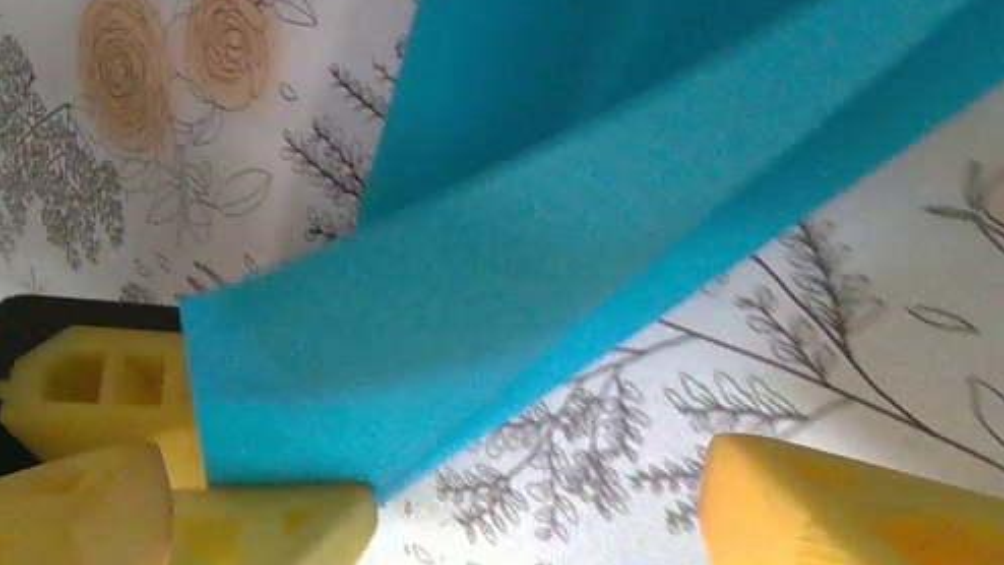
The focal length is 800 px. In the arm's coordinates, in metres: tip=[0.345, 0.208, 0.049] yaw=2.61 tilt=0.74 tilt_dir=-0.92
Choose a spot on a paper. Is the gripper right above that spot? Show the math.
Paper: at (685, 35)
Going straight down, the gripper lands at: (585, 376)
Gap right in the image ≈ 0.014 m
Gap up in the image ≈ 0.051 m
Image right, in the arm's axes = (cos(yaw), sin(yaw)) = (cos(2.61), sin(2.61)) = (-0.862, 0.507)
Image up, in the arm's axes = (-sin(yaw), cos(yaw)) = (-0.507, -0.862)
Move = gap right × image right + gap up × image up = 0.014 × (-0.862, 0.507) + 0.051 × (-0.507, -0.862) = (-0.038, -0.037) m
Target = tip + move = (0.345, 0.208) + (-0.038, -0.037) = (0.307, 0.171) m
Distance to move = √((-0.038)² + (-0.037)²) = 0.053 m
Lined up (within 0.02 m)? 0.053 ≥ 0.02, so no
